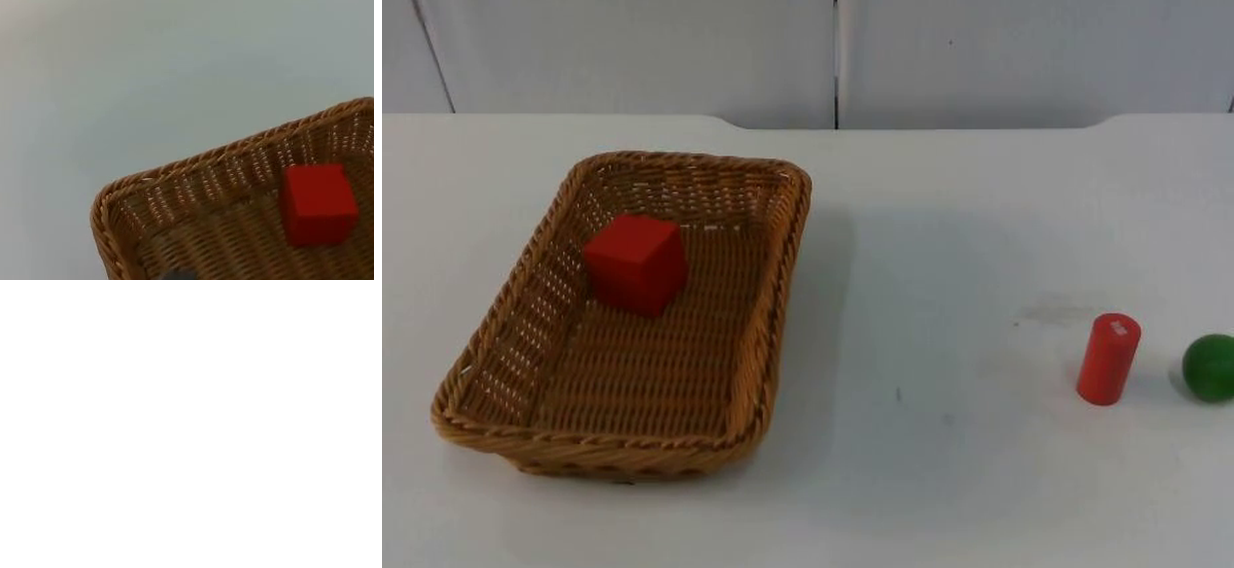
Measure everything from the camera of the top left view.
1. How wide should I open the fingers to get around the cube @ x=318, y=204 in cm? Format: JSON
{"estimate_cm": 6.2}
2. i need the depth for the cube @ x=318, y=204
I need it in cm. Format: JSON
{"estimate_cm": 49.4}
